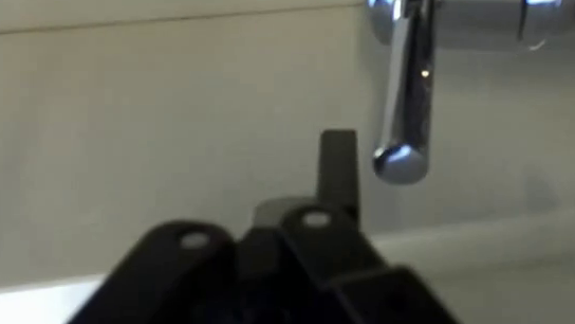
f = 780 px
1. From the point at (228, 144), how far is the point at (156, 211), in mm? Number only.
29
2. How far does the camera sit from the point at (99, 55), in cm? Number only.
24.4
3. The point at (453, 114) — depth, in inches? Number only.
9.1
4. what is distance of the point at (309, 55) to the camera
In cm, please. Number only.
24.6
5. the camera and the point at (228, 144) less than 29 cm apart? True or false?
true
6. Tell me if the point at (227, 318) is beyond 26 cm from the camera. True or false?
false
